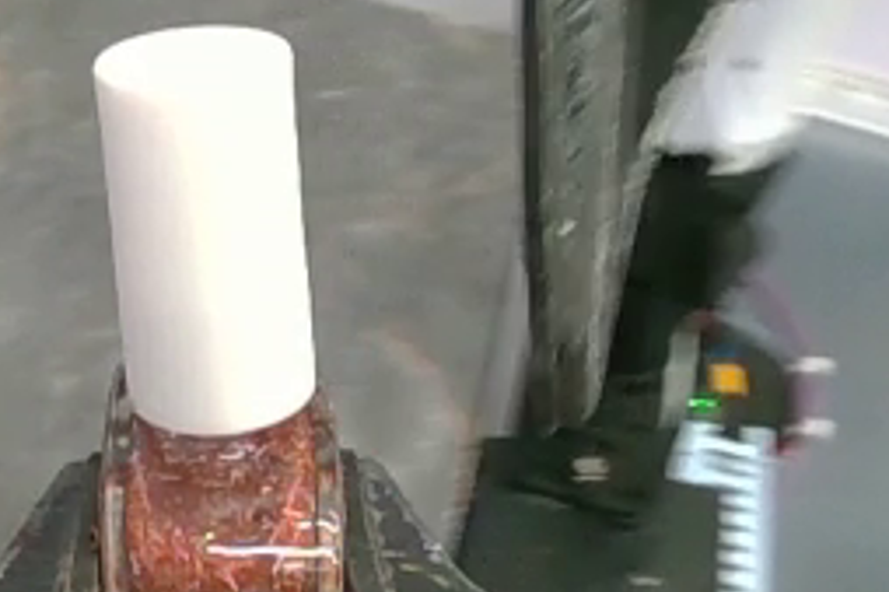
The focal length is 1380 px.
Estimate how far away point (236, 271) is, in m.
0.105
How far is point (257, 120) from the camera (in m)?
0.102
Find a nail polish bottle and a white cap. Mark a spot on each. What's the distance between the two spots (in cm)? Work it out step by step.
Nail polish bottle: at (218, 474), depth: about 11.1 cm
White cap: at (197, 103), depth: about 10.0 cm
Gap in the image plane: about 2.8 cm
Depth gap = 11.1 - 10.0 = 1.1 cm
Straight-line distance = sqrt(gap in the image plane^2 + depth gap^2) = sqrt(2.8^2 + 1.1^2) = 3.0 cm
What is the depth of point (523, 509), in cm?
58.9
